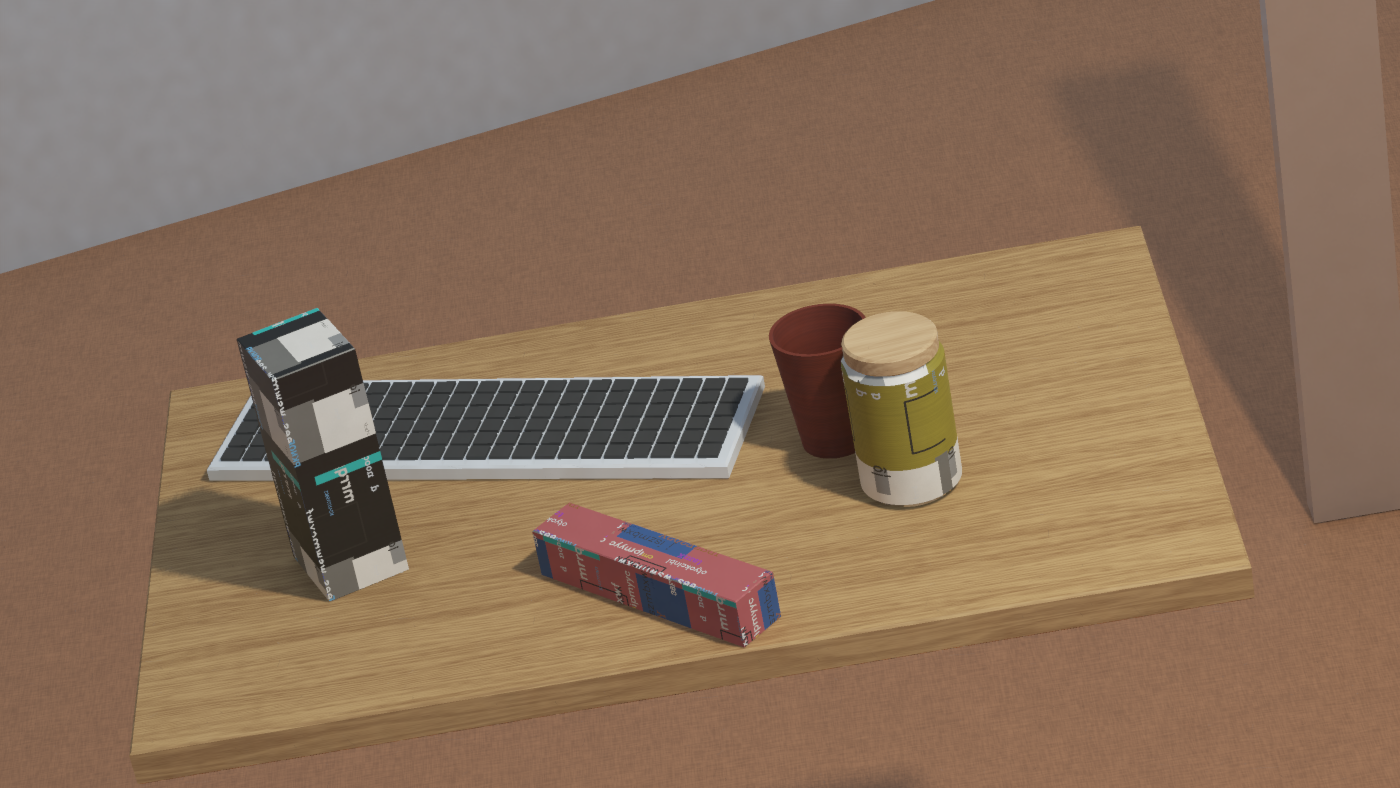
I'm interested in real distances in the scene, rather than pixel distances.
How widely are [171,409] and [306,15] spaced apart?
7.598 feet

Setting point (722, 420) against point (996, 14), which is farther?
point (996, 14)

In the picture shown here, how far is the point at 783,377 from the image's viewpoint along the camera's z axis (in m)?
2.969

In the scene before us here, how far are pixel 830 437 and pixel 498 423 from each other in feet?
0.923

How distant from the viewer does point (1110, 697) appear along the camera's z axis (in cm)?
425.2

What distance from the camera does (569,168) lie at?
550.2cm

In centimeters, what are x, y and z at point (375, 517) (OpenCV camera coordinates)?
(-24.5, 9.3, 292.5)

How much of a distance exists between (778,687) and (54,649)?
3.016ft

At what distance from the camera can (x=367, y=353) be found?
515.2 centimetres

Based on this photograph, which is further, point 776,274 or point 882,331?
point 776,274

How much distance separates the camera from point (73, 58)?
5.392 m

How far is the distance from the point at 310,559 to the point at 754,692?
148.1 cm

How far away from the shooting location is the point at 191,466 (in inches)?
123.60

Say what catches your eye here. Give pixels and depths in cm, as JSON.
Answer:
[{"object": "keyboard", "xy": [538, 429], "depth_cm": 306.9}, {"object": "jar", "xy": [900, 409], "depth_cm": 286.8}]

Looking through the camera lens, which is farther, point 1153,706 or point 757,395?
point 1153,706

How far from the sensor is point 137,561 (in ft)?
15.774

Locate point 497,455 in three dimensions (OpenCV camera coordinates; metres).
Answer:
(-0.159, 0.048, 3.046)

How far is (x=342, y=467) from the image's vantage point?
113.89 inches
